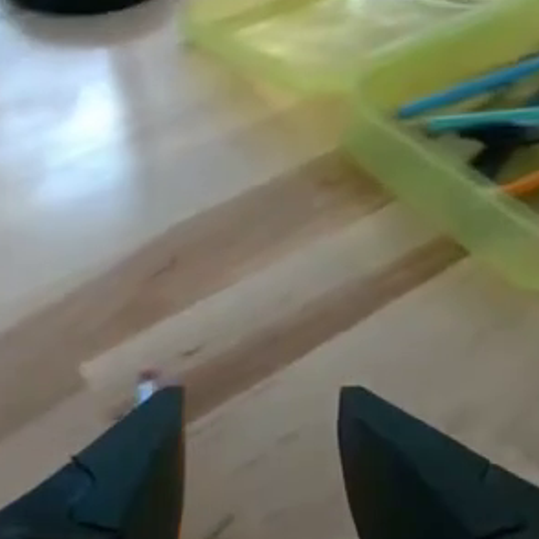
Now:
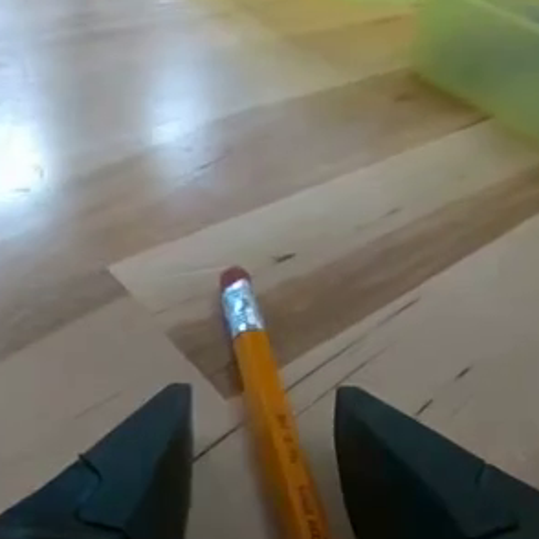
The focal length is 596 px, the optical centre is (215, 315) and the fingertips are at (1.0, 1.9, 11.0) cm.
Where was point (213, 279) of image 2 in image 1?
[135, 377]
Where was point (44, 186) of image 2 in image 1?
[51, 301]
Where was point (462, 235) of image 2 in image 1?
[328, 323]
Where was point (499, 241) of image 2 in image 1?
[357, 326]
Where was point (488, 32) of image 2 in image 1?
[386, 141]
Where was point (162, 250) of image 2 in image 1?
[115, 350]
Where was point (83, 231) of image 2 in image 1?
[68, 338]
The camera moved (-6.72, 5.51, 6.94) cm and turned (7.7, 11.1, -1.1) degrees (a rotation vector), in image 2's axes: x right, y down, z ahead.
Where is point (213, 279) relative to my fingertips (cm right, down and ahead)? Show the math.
In image 1: (135, 377)
Lens distortion: small
Corrected for the turn = (135, 377) rotated by (-7.7, -11.1, 1.1) degrees = (7, 462)
Parallax in x = 7 − 213 = -206 px
Pixels from centre = 7 − 215 = -208 px
Depth = (focal length × move right − pixels from centre × move ahead) / parallax = (596 × (-6.72) − (-208) × 6.94) / (-206) = (-4005.12 − (-1443.52)) / (-206) = -2561.6 / (-206) = 12.4 cm
Right of the camera = (x − centre x) × depth / focal length = (213 − 215) × 12.4 / 596 = 0.0 cm
Down from the camera = (y − centre y) × depth / focal length = (279 − 315) × 12.4 / 596 = -0.7 cm
From the fingertips = (right, down, depth) − fingertips = (0.0, -0.7, 12.4) − (1.0, 1.9, 11.0) = (-1.0, -2.6, 1.4) cm
Between the fingers? no
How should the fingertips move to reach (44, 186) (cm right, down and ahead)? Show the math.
In image 1: (51, 301)
Lens distortion: small
Corrected for the turn = (51, 301) rotated by (-7.7, -11.1, 1.1) degrees = (-84, 379)
Parallax in y = 379 − 186 = 193 px
Pixels from centre = 379 − 315 = 64 px
Depth = (focal length × move down − pixels from centre × move ahead) / parallax = (596 × 5.51 − 64 × 6.94) / 193 = (3283.96 − 444.16) / 193 = 2839.8 / 193 = 14.7 cm
Right of the camera = (x − centre x) × depth / focal length = (44 − 215) × 14.7 / 596 = -4.2 cm
Down from the camera = (y − centre y) × depth / focal length = (186 − 315) × 14.7 / 596 = -3.2 cm
From the fingertips = (right, down, depth) − fingertips = (-4.2, -3.2, 14.7) − (1.0, 1.9, 11.0) = (-5.2, -5.1, 3.7) cm
Between the fingers? no
